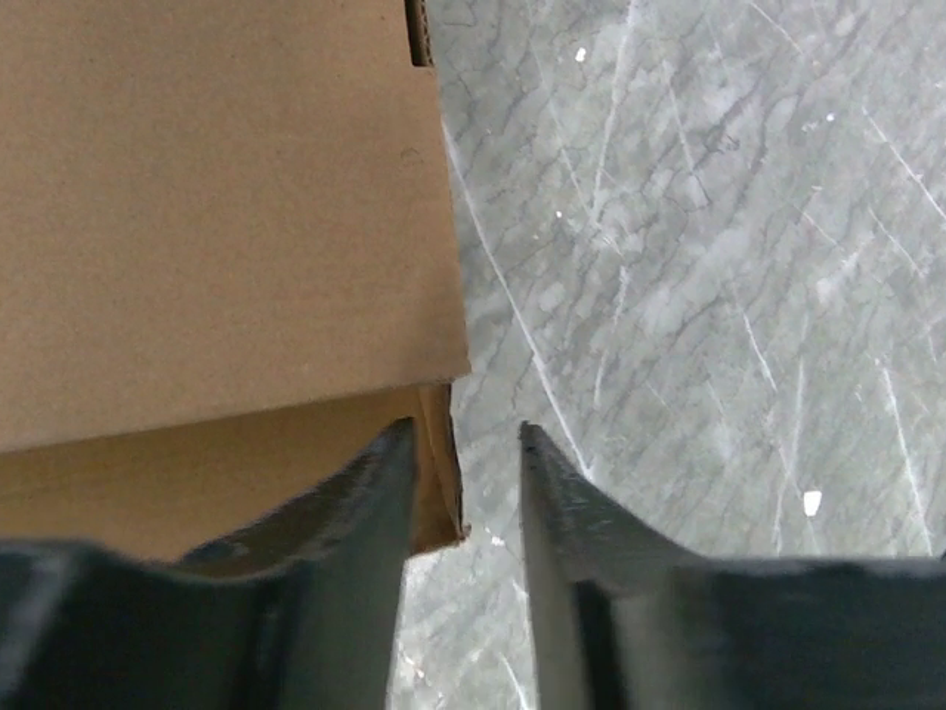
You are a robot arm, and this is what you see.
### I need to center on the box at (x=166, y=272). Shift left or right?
The answer is left.

